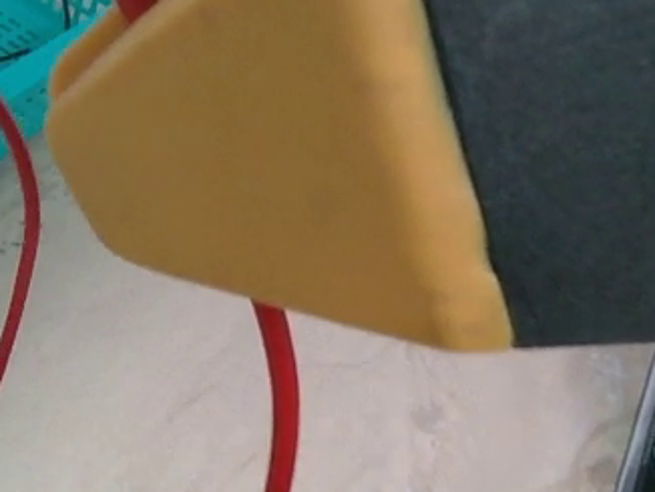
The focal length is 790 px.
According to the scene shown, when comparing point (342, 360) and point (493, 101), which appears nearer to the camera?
point (493, 101)

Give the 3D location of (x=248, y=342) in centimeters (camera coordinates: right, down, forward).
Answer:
(-4.5, 5.6, 45.2)

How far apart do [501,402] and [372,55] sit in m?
0.457

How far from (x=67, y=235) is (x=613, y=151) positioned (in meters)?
0.438

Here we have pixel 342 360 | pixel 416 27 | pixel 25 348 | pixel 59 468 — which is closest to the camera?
pixel 416 27

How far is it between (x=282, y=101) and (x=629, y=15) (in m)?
0.023

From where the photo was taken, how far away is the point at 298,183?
5.9 centimetres

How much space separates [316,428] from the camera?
430 mm

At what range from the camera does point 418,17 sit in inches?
1.92

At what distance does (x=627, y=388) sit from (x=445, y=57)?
52.3 cm

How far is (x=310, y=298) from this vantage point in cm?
6.5

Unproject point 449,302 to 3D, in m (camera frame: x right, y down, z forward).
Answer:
(0.009, 0.004, 0.058)

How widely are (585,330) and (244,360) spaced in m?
0.393

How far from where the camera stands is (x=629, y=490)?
1.520 ft

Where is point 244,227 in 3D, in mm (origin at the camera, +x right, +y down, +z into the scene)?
(-7, -1, 65)

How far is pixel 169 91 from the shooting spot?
2.38 inches

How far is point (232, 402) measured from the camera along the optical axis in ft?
1.392

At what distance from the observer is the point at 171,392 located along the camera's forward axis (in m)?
0.416

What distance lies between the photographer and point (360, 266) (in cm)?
6.0

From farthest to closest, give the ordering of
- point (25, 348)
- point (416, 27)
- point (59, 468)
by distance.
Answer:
point (25, 348), point (59, 468), point (416, 27)

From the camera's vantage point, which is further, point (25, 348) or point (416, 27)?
point (25, 348)

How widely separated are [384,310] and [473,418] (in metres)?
0.426
